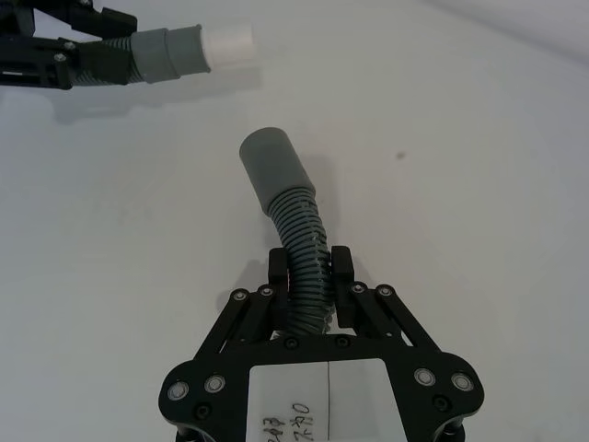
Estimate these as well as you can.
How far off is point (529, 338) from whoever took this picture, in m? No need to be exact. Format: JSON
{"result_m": 0.15}
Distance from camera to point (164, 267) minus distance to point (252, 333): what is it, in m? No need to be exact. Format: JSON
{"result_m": 0.05}
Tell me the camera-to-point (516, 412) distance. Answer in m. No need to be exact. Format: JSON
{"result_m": 0.14}
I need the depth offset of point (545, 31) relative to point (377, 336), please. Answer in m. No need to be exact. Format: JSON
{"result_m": 0.09}
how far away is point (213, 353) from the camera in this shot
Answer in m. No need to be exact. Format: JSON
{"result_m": 0.12}
